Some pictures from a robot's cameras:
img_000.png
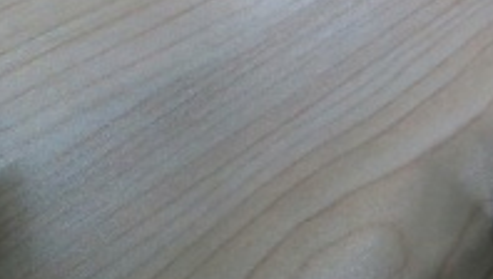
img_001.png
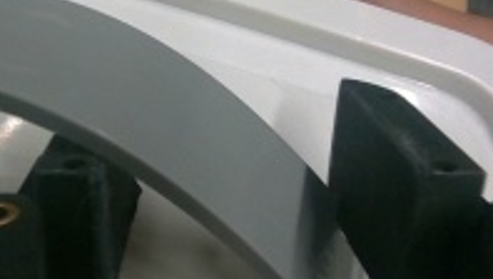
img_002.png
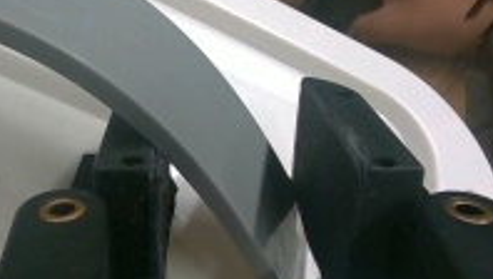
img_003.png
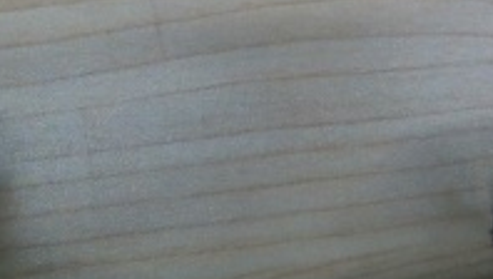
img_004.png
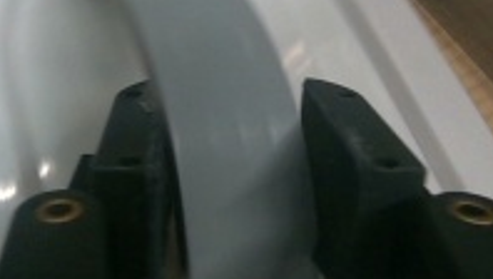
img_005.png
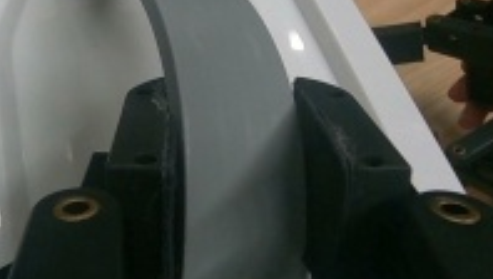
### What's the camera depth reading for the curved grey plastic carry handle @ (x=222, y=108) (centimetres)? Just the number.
8.6

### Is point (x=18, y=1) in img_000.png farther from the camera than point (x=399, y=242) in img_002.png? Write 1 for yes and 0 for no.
1

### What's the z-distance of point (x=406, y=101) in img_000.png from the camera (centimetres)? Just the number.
10.9

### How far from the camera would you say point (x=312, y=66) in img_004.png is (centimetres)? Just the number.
15.5

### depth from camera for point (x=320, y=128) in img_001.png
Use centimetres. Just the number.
14.3

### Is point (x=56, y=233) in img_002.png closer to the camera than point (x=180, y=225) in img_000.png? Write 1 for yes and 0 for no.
1

